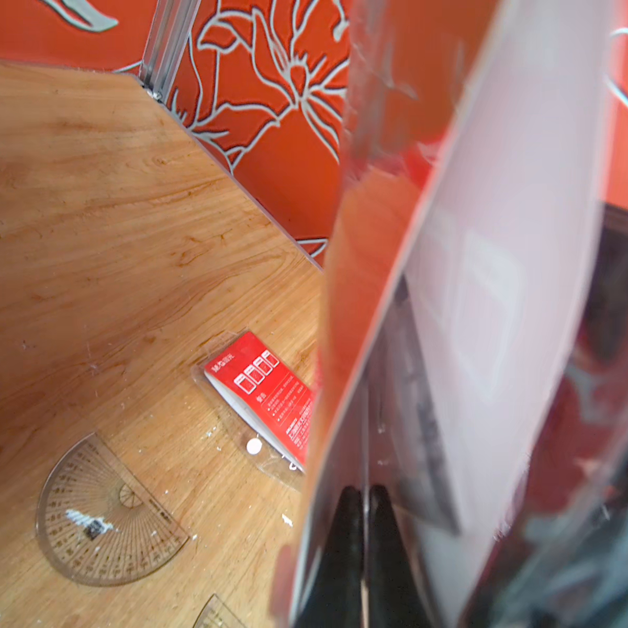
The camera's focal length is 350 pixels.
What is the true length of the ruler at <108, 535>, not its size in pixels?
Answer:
Approx. 8.6 centimetres
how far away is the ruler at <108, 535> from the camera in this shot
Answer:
Approx. 22.6 centimetres
